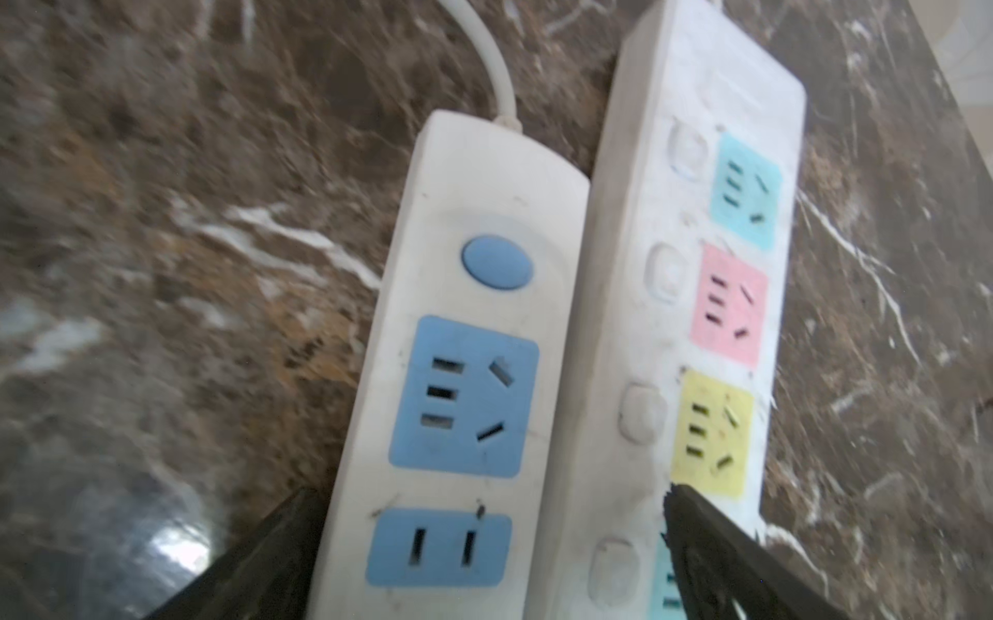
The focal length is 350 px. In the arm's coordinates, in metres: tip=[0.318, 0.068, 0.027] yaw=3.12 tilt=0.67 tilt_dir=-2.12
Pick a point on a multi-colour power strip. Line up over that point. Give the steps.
Multi-colour power strip: at (663, 412)
Spot straight below the gripper: (489, 510)
Error right in the picture: about 0.054 m
Error up in the picture: about 0.022 m
Picture right, in the arm's axes = (cos(yaw), sin(yaw)) = (cos(3.12), sin(3.12)) = (-1.000, 0.022)
Picture up, in the arm's axes = (-sin(yaw), cos(yaw)) = (-0.022, -1.000)
Move = error right * picture right + error up * picture up = 0.054 * (-1.000, 0.022) + 0.022 * (-0.022, -1.000) = (-0.054, -0.021) m
Target = tip + move = (0.318, 0.068) + (-0.054, -0.021) = (0.264, 0.047) m
Length of the move = sqrt((-0.054)^2 + (-0.021)^2) = 0.058 m
Lined up before moving (within 0.02 m)? 0.058 >= 0.02, so no
